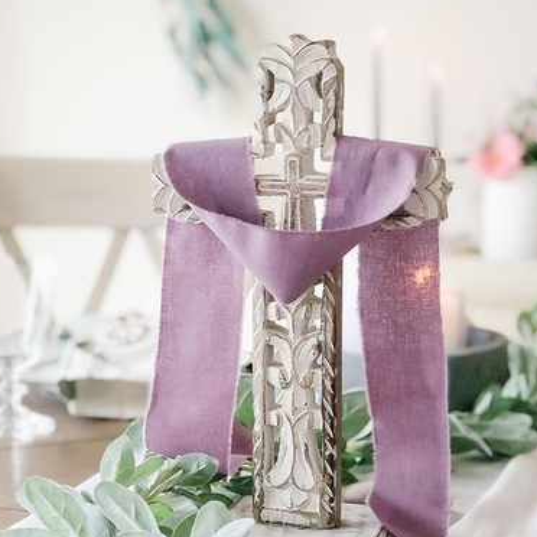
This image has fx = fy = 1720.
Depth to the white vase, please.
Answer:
About 11.4 ft from the camera.
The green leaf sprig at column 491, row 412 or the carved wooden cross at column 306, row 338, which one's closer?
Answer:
That's the carved wooden cross.
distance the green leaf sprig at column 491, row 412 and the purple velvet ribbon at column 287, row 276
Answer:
My estimate is 1.4 ft.
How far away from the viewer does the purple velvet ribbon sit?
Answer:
That's 4.1 ft.
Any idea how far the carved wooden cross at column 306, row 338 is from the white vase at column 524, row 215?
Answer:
Around 7.3 ft, point to point.
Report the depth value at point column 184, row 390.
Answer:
Around 4.5 ft.
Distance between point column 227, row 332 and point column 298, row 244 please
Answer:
Estimated: 0.4 ft.
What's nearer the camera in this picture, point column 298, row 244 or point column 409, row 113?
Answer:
Looks like point column 298, row 244.
